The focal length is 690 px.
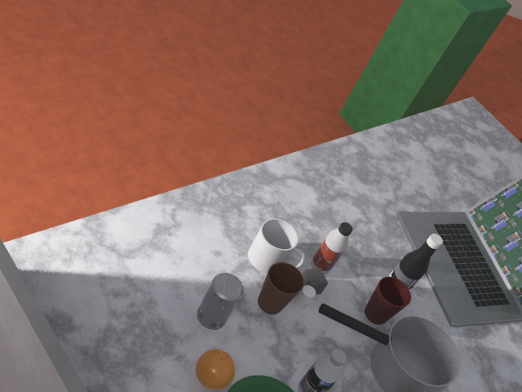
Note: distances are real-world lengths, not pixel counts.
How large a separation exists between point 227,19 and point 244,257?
2.246 meters

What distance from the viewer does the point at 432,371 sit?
5.168 feet

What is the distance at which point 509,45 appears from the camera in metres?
4.515

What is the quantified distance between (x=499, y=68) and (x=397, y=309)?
3122 mm

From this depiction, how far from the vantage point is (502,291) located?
1817 mm

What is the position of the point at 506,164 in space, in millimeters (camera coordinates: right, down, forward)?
(795, -102, 2242)

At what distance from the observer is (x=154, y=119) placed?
2.901 meters

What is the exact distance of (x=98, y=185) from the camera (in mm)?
2563

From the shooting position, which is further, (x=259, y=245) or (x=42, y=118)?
(x=42, y=118)

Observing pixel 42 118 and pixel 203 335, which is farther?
pixel 42 118

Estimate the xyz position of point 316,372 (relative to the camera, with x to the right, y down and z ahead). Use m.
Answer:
(0.108, 0.347, 1.362)

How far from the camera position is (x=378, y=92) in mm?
3149

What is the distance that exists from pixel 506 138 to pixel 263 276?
3.867 feet

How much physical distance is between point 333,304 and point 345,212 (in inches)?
12.04

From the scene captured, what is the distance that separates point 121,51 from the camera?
10.242 ft

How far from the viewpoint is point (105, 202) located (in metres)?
2.524

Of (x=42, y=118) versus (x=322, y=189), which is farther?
(x=42, y=118)

